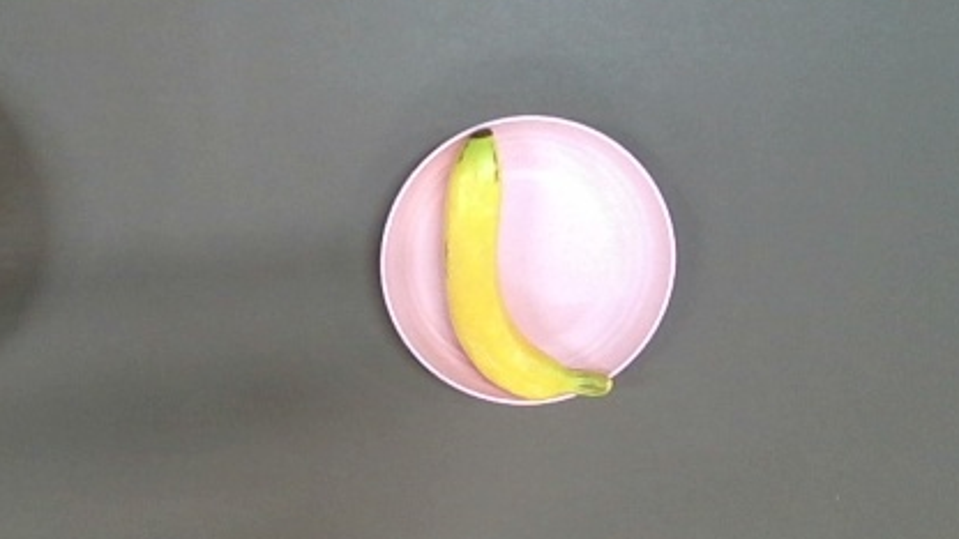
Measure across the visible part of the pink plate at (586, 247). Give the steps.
Real size ≈ 19.9 cm
Opposite edges: (391, 311), (665, 203)
Size in the image = √((665 - 391)² + (311 - 203)²) = 295 px
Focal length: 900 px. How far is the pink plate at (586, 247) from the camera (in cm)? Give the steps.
Distance from the camera = focal length × real size / size in the image = 900 × 19.9 / 295 = 60.7 cm
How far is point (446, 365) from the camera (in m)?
0.62
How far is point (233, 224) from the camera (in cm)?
62.9
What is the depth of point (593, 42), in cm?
59.7
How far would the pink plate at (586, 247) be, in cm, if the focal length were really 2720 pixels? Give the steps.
Distance from the camera = focal length × real size / size in the image = 2720 × 19.9 / 295 = 183.5 cm
